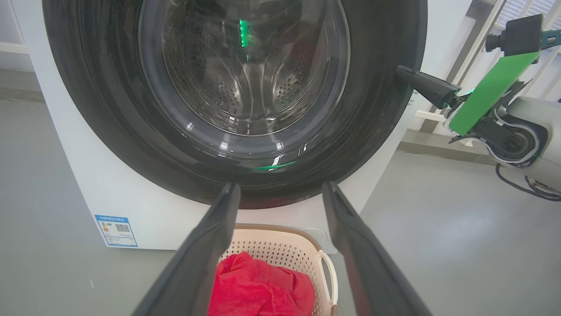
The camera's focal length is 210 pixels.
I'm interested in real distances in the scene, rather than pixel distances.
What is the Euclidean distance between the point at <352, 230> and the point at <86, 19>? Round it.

roughly 36 centimeters

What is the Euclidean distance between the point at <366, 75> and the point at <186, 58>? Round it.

roughly 28 centimeters

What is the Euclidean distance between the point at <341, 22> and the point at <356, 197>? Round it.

roughly 34 centimeters

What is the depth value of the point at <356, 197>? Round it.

roughly 48 centimeters

